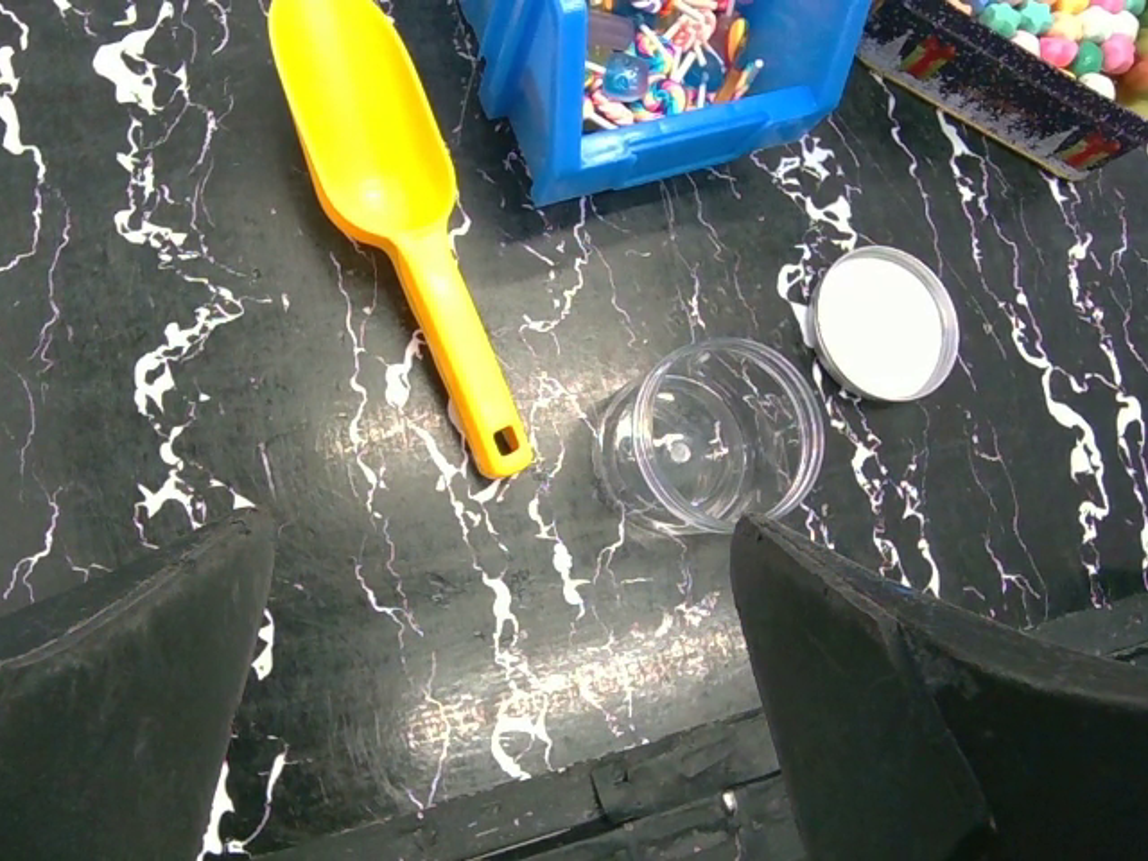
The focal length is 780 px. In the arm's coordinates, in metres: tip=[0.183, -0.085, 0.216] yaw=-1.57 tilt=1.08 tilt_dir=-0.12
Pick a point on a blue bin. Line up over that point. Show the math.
Blue bin: at (727, 130)
Where the gripper would land: (403, 562)
Offset right in the picture: about 0.140 m
Offset up in the picture: about 0.197 m
Picture right, in the arm's axes = (cos(yaw), sin(yaw)) = (cos(-1.57), sin(-1.57)) = (0.001, -1.000)
Picture up, in the arm's axes = (-sin(yaw), cos(yaw)) = (1.000, 0.001)
Move = offset right * picture right + offset up * picture up = 0.140 * (0.001, -1.000) + 0.197 * (1.000, 0.001) = (0.197, -0.140) m
Target = tip + move = (0.183, -0.085) + (0.197, -0.140) = (0.380, -0.225) m
Length of the move = sqrt(0.197^2 + (-0.140)^2) = 0.242 m
Already lined up (within 0.02 m)? 0.242 >= 0.02, so no
